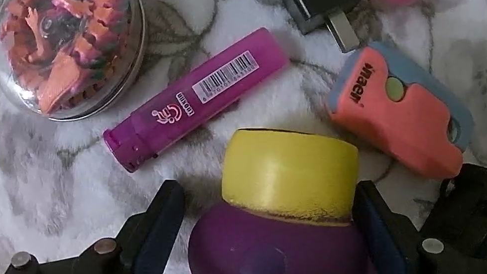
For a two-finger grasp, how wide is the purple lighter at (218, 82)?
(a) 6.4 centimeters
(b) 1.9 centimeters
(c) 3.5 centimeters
(b) 1.9 centimeters
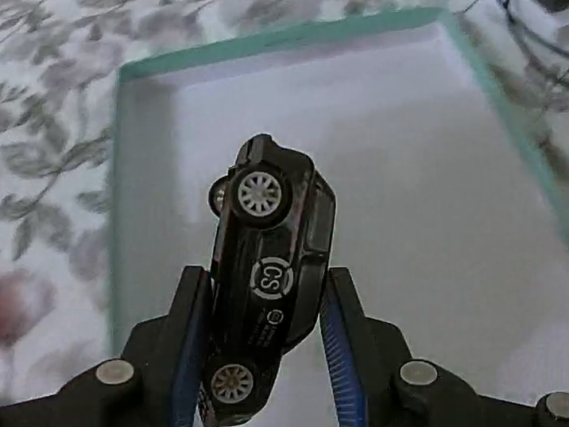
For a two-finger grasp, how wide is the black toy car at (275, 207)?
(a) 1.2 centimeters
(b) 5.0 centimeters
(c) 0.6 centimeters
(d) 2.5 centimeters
(d) 2.5 centimeters
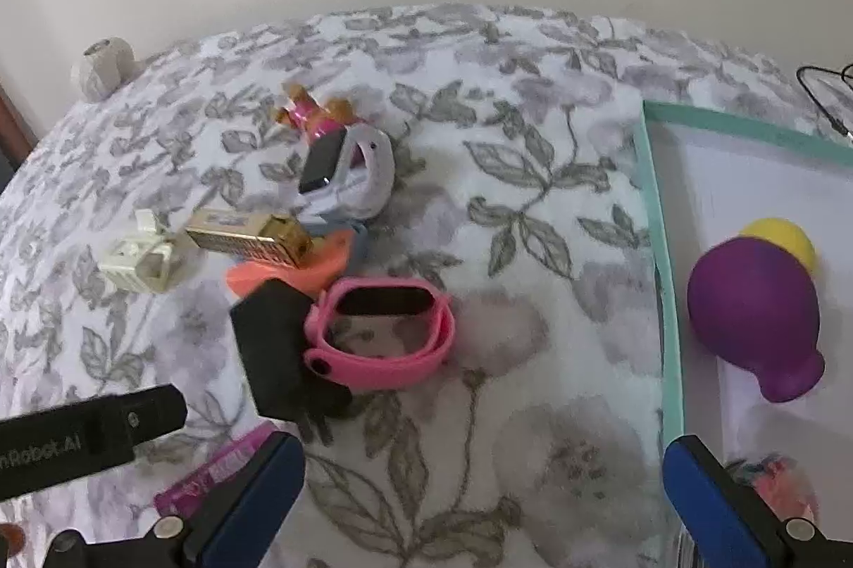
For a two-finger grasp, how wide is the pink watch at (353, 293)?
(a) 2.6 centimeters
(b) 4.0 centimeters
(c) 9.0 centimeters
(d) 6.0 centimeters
(d) 6.0 centimeters
